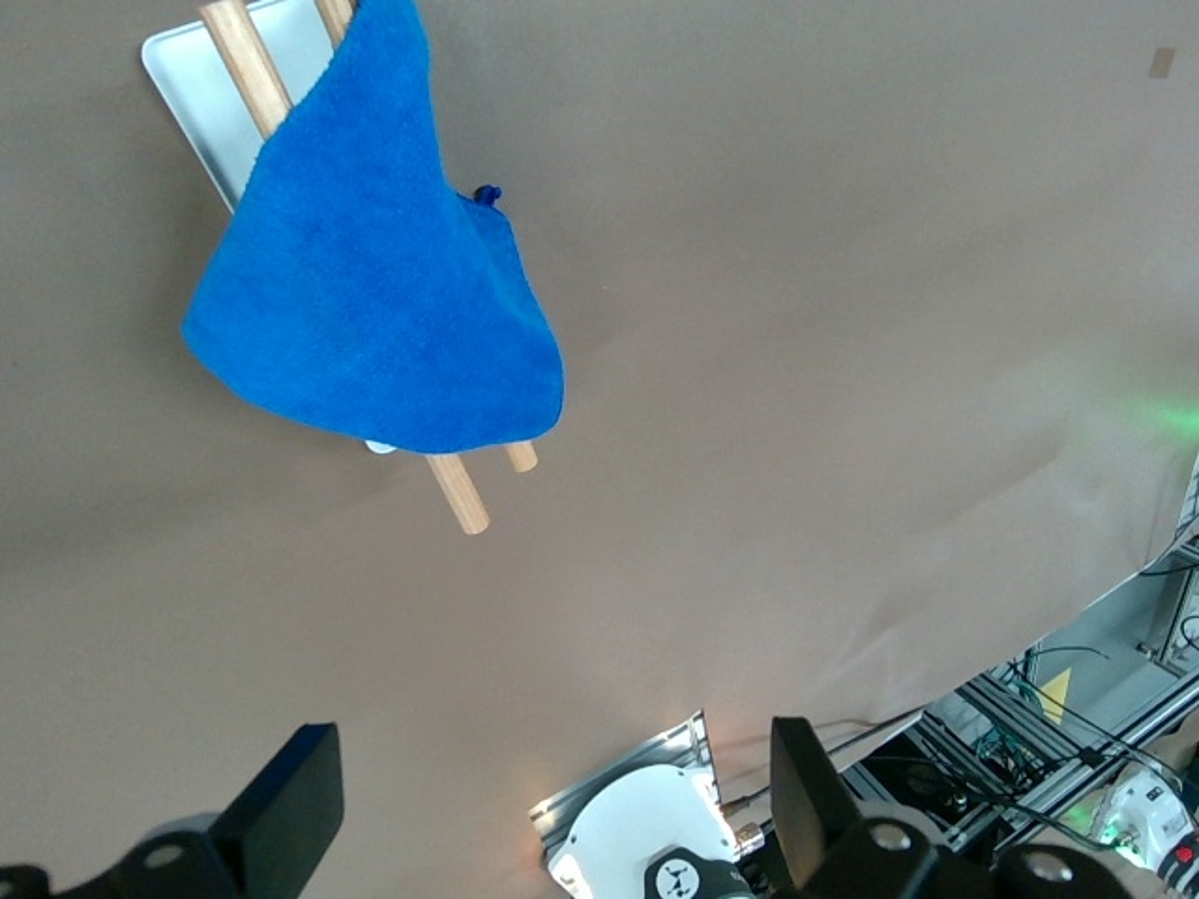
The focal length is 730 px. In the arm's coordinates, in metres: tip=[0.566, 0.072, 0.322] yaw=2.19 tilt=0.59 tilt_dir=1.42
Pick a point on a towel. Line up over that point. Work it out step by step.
Towel: at (364, 304)
Going straight down, the gripper lands at: (393, 424)
Gap right in the picture ~ -0.003 m
Gap up in the picture ~ 0.054 m
Picture right, in the arm's axes = (cos(yaw), sin(yaw)) = (cos(2.19), sin(2.19)) = (-0.580, 0.814)
Picture up, in the arm's axes = (-sin(yaw), cos(yaw)) = (-0.814, -0.580)
Move = gap right * picture right + gap up * picture up = -0.003 * (-0.580, 0.814) + 0.054 * (-0.814, -0.580) = (-0.042, -0.034) m
New position = tip + move = (0.566, 0.072) + (-0.042, -0.034) = (0.524, 0.038) m
Distance to move = sqrt((-0.042)**2 + (-0.034)**2) = 0.054 m
Lined up already (within 0.02 m)? 0.054 >= 0.02, so no
